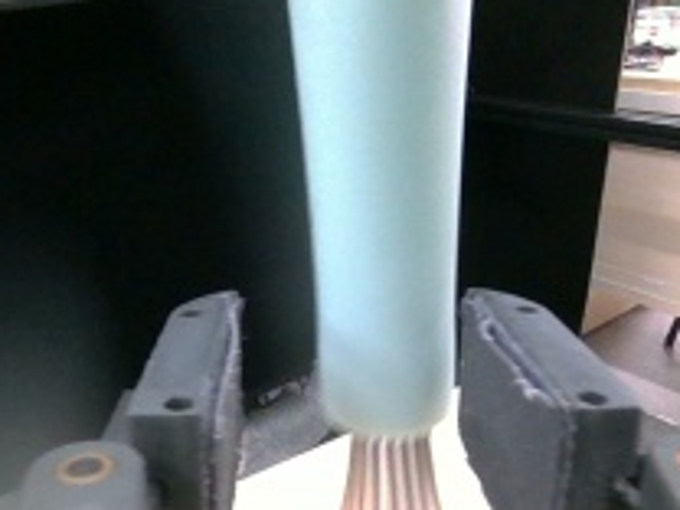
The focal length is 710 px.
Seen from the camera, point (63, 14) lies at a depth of 1.083 m.
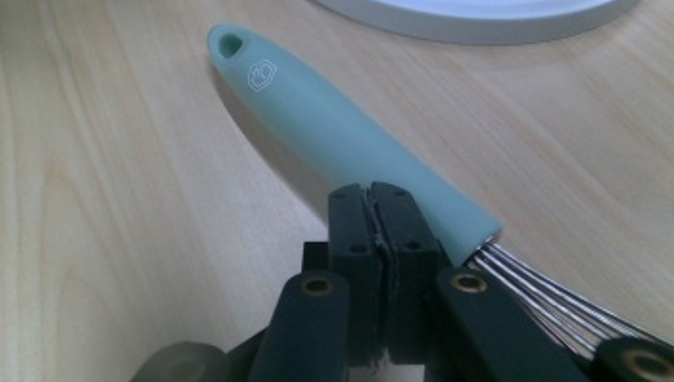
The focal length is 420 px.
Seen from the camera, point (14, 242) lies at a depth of 0.123 m.
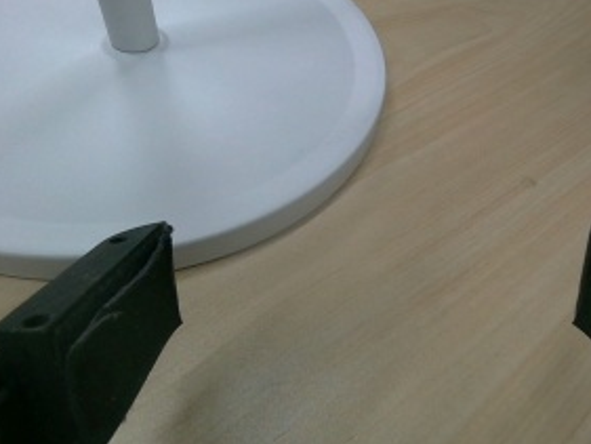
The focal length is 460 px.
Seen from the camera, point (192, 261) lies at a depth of 0.140 m.
